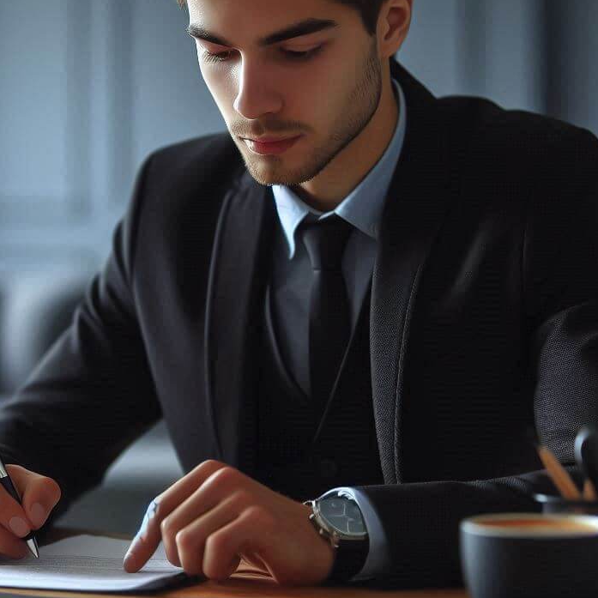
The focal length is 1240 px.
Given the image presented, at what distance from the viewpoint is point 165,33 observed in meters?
6.00

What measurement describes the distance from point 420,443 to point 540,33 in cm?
422

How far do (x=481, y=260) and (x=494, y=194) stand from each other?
0.10 m

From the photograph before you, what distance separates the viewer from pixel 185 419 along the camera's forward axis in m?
1.61

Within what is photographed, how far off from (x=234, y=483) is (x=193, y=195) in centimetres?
74

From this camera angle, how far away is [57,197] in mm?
6204

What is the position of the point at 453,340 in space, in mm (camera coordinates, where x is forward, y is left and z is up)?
(1435, -178, -48)

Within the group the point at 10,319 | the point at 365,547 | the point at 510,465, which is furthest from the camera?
the point at 10,319

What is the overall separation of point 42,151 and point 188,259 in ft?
15.7

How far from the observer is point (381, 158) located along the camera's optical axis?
1564 millimetres

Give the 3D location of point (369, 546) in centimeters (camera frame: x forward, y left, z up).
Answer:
(102, -6, -20)

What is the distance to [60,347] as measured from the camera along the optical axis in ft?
5.43

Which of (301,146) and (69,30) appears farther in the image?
(69,30)

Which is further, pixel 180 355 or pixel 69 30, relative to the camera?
pixel 69 30

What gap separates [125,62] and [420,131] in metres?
4.72

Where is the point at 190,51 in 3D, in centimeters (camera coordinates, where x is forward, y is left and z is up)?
(598, 53, 120)

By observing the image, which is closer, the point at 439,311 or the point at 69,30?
the point at 439,311

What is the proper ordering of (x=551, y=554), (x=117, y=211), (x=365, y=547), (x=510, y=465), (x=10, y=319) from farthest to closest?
(x=117, y=211) > (x=10, y=319) > (x=510, y=465) > (x=365, y=547) > (x=551, y=554)

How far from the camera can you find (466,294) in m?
1.43

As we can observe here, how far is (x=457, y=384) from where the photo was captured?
145 cm

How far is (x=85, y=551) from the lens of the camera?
1160 millimetres

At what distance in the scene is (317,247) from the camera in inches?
60.4

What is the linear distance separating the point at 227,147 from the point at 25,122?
478 cm
